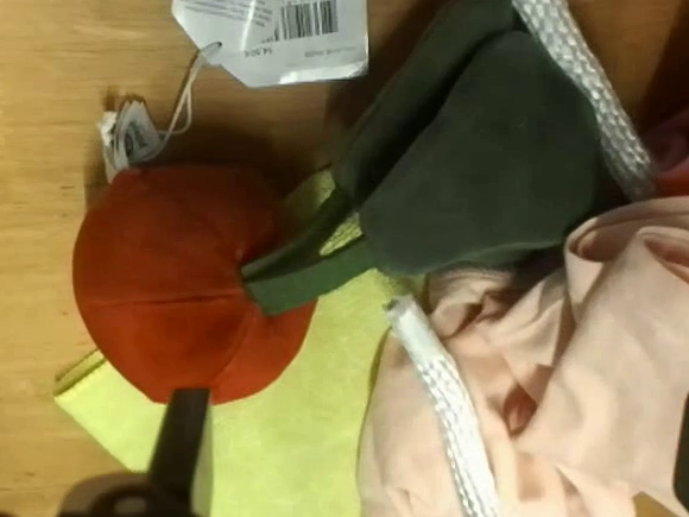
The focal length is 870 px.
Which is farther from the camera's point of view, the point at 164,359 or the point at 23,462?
the point at 23,462

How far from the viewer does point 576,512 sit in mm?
347

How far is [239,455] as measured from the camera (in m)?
0.35

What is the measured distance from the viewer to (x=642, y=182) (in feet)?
0.91

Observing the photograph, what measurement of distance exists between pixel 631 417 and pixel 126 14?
0.651 ft

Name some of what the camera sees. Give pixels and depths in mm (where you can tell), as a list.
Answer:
- white braided cord (544, 7)
- yellow-green cloth (292, 448): 347 mm
- red-and-green plush toy (187, 281): 245 mm

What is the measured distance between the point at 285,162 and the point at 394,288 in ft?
0.20

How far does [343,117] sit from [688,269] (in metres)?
0.12

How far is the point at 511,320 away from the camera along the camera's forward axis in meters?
0.30

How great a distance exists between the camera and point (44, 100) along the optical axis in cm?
27.8

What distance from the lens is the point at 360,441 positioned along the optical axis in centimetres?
34.2

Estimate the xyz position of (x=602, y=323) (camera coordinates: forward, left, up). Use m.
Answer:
(0.259, -0.075, -0.019)

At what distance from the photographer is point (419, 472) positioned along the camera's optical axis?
0.33m

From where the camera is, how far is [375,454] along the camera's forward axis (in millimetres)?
332

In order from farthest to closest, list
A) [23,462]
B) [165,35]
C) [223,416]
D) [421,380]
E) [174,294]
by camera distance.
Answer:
[23,462], [223,416], [421,380], [165,35], [174,294]

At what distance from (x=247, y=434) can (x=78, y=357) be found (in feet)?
0.25

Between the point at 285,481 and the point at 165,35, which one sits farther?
the point at 285,481

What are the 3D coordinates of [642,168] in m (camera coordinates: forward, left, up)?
(0.278, -0.091, 0.028)
